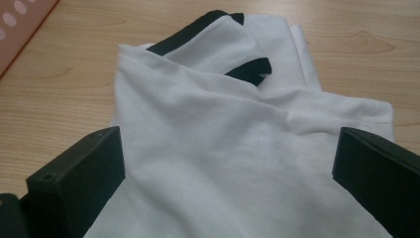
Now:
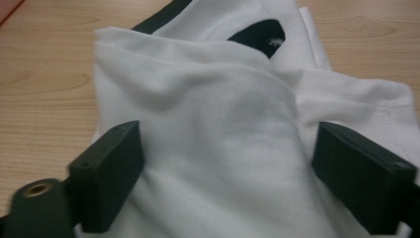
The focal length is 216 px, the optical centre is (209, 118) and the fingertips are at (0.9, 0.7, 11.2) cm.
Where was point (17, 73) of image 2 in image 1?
[59, 69]
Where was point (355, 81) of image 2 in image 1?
[341, 99]
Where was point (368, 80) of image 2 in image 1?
[354, 99]
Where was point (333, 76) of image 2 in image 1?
[321, 95]
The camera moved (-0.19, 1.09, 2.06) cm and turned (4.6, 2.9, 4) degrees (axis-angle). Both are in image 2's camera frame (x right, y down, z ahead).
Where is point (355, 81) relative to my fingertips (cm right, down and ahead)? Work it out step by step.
Match in image 1: (341, 99)
Lens distortion: small
With the camera's turn undone = (341, 99) rotated by (-4.6, -2.9, -4) degrees = (325, 108)
Disparity in x = 325 - 355 = -30 px
Pixels from centre = 325 - 209 = 116 px
Depth = (focal length * move right - pixels from centre * move ahead) / disparity = (216 * (-0.19) - 116 * 2.06) / (-30) = (-41.04 - 238.96) / (-30) = -280 / (-30) = 9.3 cm
Right of the camera = (x - centre x) * depth / focal length = (355 - 209) * 9.3 / 216 = 6.3 cm
Down from the camera = (y - centre y) * depth / focal length = (81 - 118) * 9.3 / 216 = -1.6 cm
Offset = (right, down, depth) - fingertips = (6.3, -1.6, 9.3) - (0.9, 0.7, 11.2) = (5.4, -2.3, -1.9) cm
Would the fingertips close on that exact spot? no
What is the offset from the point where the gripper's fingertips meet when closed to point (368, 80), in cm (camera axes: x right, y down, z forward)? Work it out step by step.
Match in image 1: (354, 99)
Lens distortion: small
With the camera's turn undone = (354, 99) rotated by (-4.6, -2.9, -4) degrees = (337, 107)
Disparity in x = 337 - 368 = -31 px
Pixels from centre = 337 - 209 = 128 px
Depth = (focal length * move right - pixels from centre * move ahead) / disparity = (216 * (-0.19) - 128 * 2.06) / (-31) = (-41.04 - 263.68) / (-31) = -304.72 / (-31) = 9.8 cm
Right of the camera = (x - centre x) * depth / focal length = (368 - 209) * 9.8 / 216 = 7.2 cm
Down from the camera = (y - centre y) * depth / focal length = (80 - 118) * 9.8 / 216 = -1.7 cm
Offset = (right, down, depth) - fingertips = (7.2, -1.7, 9.8) - (0.9, 0.7, 11.2) = (6.3, -2.4, -1.4) cm
Would the fingertips close on that exact spot? no
